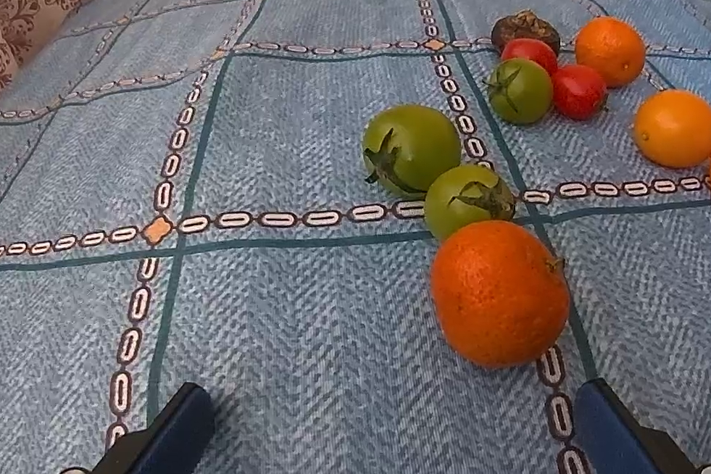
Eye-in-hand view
Prompt: To set a cup at the far right of the pair in the image, next to which object should it go, the green fruit located at (411, 143) or the green tomato located at (520, 88)?
Response: the green tomato

Prompt: If the green fruit located at (411, 143) tows the green tomato located at (520, 88) behind it, which way is the pair heading in the image, left or right?
Response: left

